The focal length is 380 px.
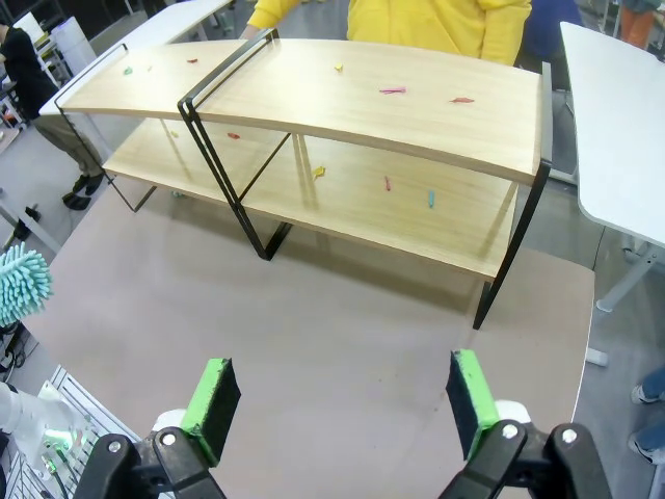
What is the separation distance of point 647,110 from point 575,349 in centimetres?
79.2

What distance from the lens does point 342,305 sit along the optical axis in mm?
619

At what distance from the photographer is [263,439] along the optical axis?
1.676 ft

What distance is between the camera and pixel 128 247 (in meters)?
0.765

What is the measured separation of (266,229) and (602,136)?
0.791 meters

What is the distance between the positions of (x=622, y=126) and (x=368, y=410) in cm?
89.4

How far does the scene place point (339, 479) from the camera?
0.464m

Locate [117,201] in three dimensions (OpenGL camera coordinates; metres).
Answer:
(-0.574, 0.145, -0.866)

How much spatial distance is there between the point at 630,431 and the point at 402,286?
980 mm

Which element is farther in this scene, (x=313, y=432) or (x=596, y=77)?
(x=596, y=77)

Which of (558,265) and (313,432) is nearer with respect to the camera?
(313,432)

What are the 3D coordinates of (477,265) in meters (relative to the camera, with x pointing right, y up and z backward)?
(0.177, -0.011, -0.456)

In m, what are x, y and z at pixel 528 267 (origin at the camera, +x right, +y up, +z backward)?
(0.334, -0.019, -0.603)

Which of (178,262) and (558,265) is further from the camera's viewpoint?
(178,262)

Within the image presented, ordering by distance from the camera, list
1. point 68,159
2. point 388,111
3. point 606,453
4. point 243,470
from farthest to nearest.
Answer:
point 68,159 → point 606,453 → point 243,470 → point 388,111

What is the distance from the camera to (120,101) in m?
0.481

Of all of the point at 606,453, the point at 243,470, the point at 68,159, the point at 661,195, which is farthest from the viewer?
the point at 68,159

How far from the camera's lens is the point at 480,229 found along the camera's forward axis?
49.0cm

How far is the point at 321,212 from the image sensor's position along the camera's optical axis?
0.536 meters

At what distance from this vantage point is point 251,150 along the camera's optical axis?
0.637 metres

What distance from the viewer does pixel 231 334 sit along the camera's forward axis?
61.5cm

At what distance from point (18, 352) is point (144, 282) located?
1.457m

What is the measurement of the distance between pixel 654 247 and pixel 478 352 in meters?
0.503
